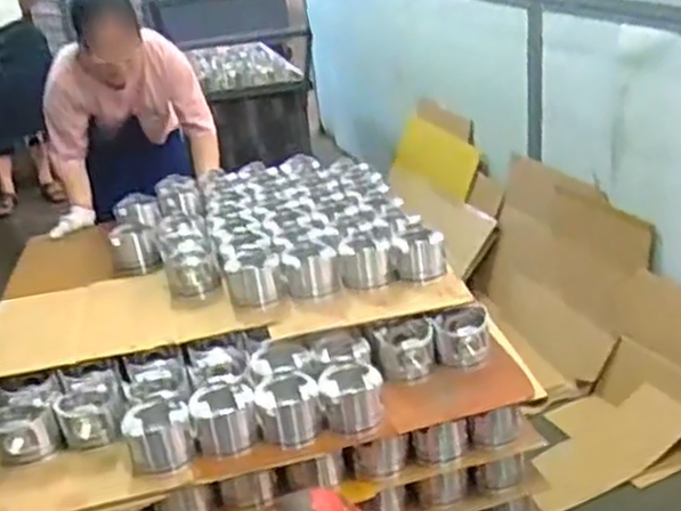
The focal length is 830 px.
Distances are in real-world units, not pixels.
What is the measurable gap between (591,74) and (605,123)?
0.144 m

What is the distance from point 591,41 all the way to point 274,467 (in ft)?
5.092

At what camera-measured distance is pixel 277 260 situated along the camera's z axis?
5.615 feet

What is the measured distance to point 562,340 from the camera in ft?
8.185

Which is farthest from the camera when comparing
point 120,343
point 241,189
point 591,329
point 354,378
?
point 591,329

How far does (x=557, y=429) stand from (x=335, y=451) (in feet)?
3.219

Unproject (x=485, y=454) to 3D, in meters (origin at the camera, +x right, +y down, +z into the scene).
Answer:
(0.277, 0.380, 1.567)

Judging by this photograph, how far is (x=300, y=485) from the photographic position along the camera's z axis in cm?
148.1

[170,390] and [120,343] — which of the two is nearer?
[170,390]

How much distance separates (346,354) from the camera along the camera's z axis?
60.56 inches

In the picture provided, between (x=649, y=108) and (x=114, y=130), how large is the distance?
4.747ft

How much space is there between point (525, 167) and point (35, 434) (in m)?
1.788

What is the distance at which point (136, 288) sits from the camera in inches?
73.88

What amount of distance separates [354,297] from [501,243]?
1.259m

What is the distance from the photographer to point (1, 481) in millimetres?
1461

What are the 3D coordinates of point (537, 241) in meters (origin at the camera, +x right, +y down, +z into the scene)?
(0.628, -0.046, 2.631)

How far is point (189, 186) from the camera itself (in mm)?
2263

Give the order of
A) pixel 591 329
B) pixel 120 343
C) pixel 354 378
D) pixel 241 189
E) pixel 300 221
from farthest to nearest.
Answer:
1. pixel 591 329
2. pixel 241 189
3. pixel 300 221
4. pixel 120 343
5. pixel 354 378

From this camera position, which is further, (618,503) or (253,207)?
(253,207)

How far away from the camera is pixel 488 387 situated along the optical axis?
1531 millimetres

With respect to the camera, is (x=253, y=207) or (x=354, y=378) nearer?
(x=354, y=378)

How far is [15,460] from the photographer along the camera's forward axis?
4.843ft

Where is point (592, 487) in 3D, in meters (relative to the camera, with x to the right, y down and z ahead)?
(0.669, 0.616, 2.157)
